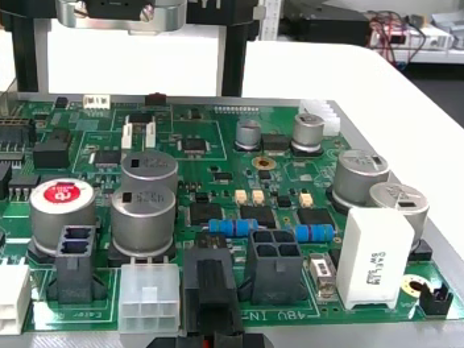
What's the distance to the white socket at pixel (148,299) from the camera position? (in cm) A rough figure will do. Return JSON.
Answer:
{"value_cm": 13}
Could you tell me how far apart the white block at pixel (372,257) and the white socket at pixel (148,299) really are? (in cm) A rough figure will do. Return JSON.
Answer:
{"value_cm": 6}
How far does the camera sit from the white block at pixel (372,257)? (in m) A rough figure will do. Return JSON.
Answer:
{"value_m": 0.13}
